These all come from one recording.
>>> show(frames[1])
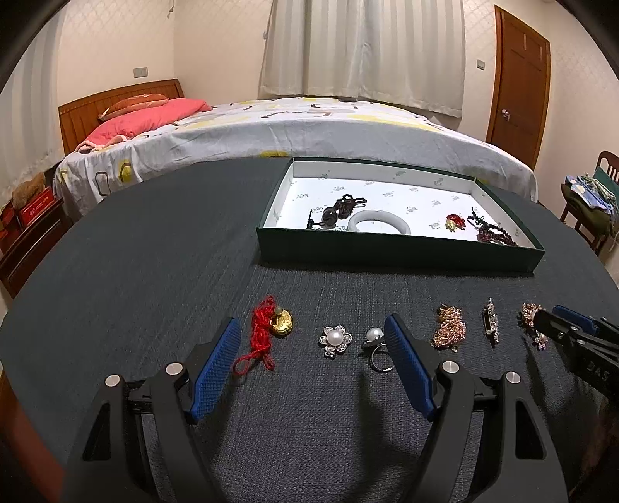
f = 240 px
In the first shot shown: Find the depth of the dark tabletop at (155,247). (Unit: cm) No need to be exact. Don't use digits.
Twenty-four centimetres.
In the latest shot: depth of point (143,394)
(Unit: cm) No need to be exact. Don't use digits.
Six centimetres.
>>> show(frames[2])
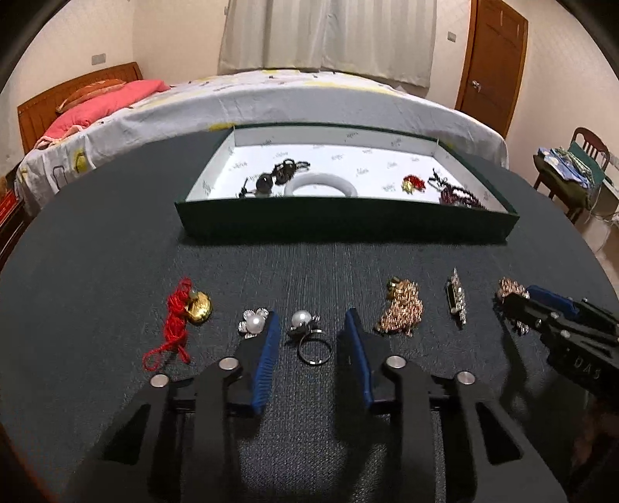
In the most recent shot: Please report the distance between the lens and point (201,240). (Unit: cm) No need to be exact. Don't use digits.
Eighteen centimetres.
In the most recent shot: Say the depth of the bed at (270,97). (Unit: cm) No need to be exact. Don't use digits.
Forty-six centimetres.
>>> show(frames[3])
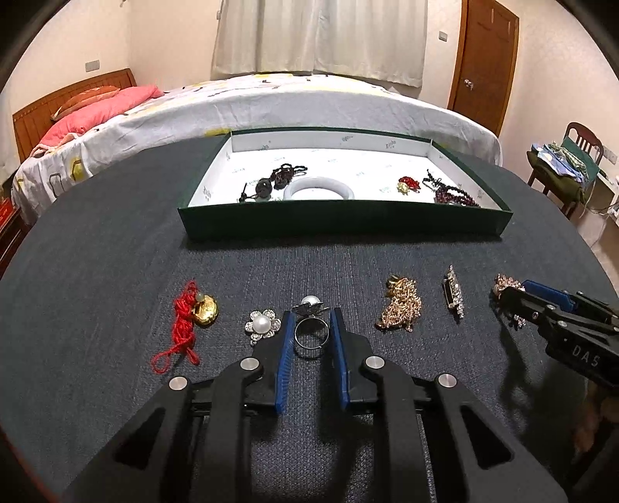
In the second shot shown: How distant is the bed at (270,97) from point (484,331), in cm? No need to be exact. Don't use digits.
Fifty-nine centimetres.
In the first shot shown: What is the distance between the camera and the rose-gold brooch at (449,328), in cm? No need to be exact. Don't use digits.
Fifteen centimetres.
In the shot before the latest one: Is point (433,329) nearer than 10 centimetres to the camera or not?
No.
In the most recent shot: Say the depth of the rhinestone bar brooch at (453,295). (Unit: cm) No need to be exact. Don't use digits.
Fifteen centimetres.
